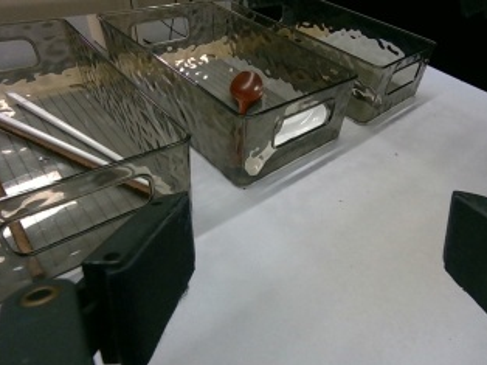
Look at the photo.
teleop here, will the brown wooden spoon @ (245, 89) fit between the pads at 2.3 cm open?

no

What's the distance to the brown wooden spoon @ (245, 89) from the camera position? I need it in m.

0.397

